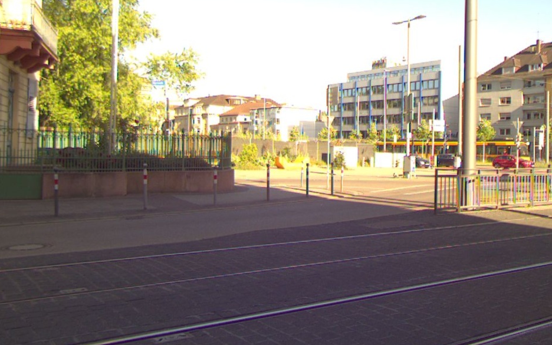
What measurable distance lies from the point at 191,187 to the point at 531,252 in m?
11.7

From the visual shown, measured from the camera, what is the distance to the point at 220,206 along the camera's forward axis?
46.0ft

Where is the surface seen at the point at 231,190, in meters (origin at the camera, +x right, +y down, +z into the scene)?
(-1.33, 0.51, 17.67)

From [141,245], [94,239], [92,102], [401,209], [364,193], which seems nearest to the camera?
[141,245]

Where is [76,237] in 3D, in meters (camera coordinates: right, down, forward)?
(-3.07, 0.97, 9.16)

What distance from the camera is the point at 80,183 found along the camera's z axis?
51.3 ft

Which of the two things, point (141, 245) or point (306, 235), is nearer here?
point (141, 245)

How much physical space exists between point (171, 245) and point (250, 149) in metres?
36.7

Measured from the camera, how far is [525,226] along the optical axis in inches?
411

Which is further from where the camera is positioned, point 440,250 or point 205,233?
point 205,233

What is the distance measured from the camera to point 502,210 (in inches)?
499

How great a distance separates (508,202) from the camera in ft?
46.9

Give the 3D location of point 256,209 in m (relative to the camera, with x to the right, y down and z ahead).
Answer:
(-0.43, 0.81, 13.25)

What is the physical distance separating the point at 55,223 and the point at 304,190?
842 centimetres

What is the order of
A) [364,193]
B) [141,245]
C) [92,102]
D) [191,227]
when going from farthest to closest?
[92,102], [364,193], [191,227], [141,245]

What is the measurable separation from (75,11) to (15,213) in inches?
1674

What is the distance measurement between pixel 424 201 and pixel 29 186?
10105mm

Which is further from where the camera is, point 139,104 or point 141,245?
point 139,104

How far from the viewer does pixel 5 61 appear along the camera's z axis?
17839 millimetres

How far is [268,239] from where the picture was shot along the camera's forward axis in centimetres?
879

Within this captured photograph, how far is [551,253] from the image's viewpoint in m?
7.77

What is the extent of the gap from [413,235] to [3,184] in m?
10.6

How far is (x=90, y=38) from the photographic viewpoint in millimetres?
55885
